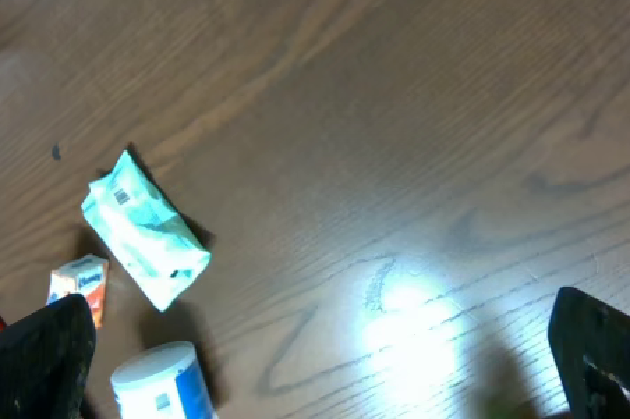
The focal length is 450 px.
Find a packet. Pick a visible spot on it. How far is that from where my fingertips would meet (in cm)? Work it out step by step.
Where the fingertips would meet: pixel (312, 332), depth ~ 9.5 cm
Packet: pixel (142, 230), depth ~ 41.0 cm
Forward = object depth - fingertip depth = 41.0 - 9.5 = 31.5 cm
Right of the fingertips ~ -15.5 cm
Down from the fingertips ~ 2.3 cm
Straight-line distance = sqrt(forward**2 + right**2 + down**2) = sqrt(31.5**2 + (-15.5)**2 + 2.3**2) = 35.2 cm
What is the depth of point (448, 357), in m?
0.389
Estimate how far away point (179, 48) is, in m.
0.405
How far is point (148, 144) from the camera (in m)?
0.424
